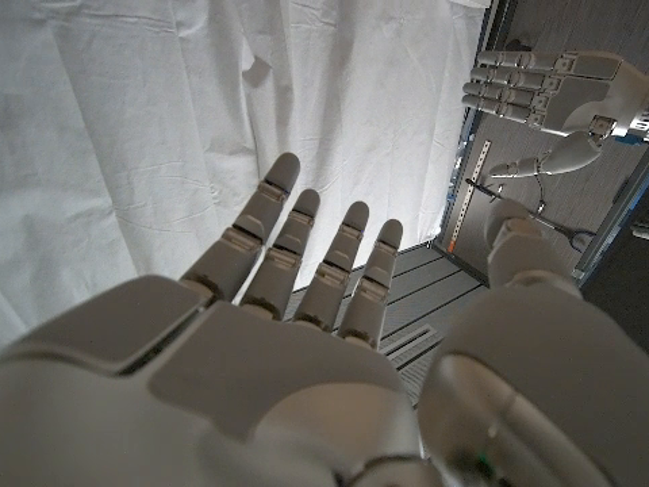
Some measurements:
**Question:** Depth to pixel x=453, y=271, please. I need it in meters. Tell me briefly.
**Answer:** About 2.40 m from the camera.

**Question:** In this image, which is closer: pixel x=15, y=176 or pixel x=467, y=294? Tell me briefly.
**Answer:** The nearer one is pixel x=15, y=176.

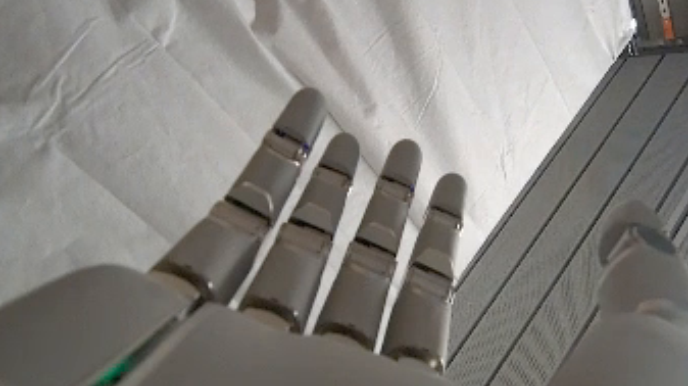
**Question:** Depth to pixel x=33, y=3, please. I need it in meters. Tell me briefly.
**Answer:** About 0.60 m from the camera.

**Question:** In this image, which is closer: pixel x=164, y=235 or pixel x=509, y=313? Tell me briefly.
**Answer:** The nearer one is pixel x=164, y=235.

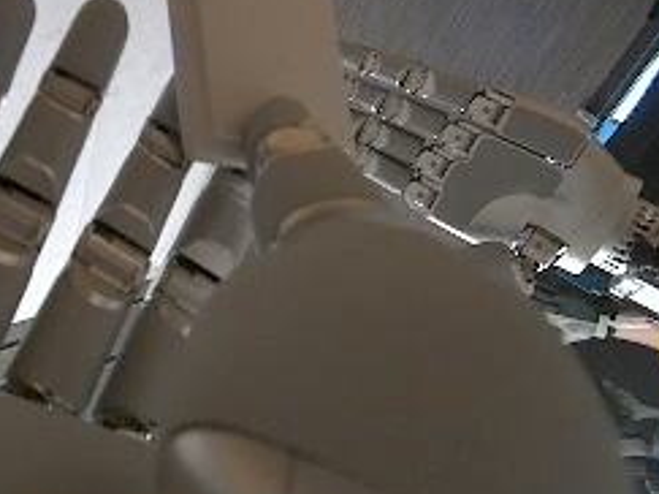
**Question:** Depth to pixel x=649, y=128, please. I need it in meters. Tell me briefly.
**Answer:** About 1.92 m from the camera.

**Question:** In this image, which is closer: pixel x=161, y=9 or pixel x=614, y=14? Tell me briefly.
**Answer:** The nearer one is pixel x=161, y=9.

